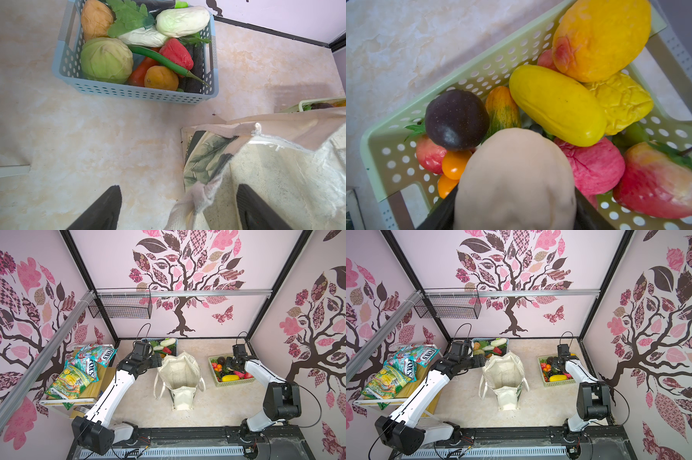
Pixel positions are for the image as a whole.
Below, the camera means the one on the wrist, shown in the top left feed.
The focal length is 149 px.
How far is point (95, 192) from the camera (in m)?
0.278
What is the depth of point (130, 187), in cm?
29.6
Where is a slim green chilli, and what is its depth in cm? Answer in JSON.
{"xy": [160, 61], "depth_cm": 30.7}
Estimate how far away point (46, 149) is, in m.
0.274
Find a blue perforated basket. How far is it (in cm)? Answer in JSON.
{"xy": [135, 93], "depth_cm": 30.2}
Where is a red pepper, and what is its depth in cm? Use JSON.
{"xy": [177, 54], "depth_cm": 31.2}
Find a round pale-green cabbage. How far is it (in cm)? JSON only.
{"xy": [106, 60], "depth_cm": 25.8}
